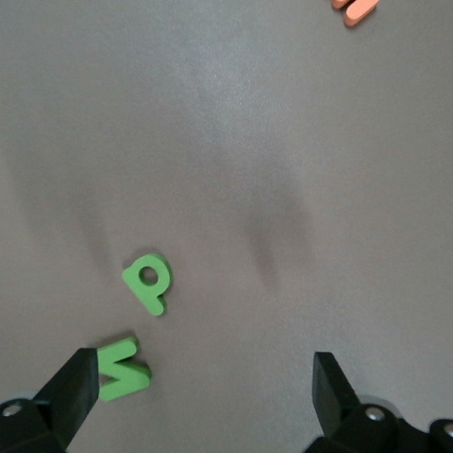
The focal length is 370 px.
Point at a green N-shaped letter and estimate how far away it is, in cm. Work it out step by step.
Position in the image: (130, 377)
Edge pixels: (111, 344), (128, 392)
Apparent span = sqrt((128 - 111)**2 + (392 - 344)**2) = 51 px
True span ~ 3.0 cm
Depth = focal length * true span / apparent span = 370 * 3.0 / 51 = 21.8 cm
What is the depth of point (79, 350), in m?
0.143
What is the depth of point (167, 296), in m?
0.216
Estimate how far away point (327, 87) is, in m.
0.203
